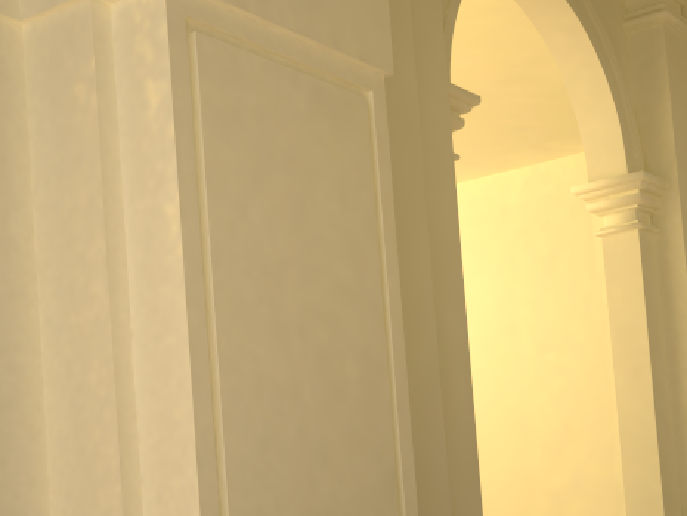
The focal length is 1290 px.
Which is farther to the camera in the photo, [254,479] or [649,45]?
[649,45]

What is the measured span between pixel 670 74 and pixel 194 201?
716 centimetres

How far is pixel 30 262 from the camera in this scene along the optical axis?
538 centimetres

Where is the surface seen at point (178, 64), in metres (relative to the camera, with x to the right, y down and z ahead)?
(-0.62, -0.73, 5.24)

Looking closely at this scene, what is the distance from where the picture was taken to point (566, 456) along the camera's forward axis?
1834 cm

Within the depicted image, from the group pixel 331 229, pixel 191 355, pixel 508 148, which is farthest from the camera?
pixel 508 148

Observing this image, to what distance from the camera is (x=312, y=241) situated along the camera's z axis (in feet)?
18.6

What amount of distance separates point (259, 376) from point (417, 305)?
200cm

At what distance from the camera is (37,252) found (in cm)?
541

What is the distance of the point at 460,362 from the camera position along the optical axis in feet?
25.7

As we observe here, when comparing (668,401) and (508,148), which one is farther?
(508,148)

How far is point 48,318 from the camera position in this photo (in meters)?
5.33

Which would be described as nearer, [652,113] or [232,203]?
[232,203]

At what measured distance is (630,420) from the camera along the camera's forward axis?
10665 millimetres

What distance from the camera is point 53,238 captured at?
5354 mm

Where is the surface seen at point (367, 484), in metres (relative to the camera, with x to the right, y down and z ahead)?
(0.10, 0.99, 5.66)

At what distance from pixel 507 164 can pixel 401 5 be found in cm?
1196

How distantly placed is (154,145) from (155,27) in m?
0.46

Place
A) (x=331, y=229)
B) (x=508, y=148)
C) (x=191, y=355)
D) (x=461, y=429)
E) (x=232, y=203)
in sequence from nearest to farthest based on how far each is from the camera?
(x=191, y=355), (x=232, y=203), (x=331, y=229), (x=461, y=429), (x=508, y=148)

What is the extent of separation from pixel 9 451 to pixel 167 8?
180 centimetres

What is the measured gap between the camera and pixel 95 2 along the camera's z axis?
5390 millimetres

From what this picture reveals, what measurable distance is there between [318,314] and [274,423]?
1.91ft

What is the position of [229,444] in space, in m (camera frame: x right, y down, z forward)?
(-0.44, 0.72, 5.04)
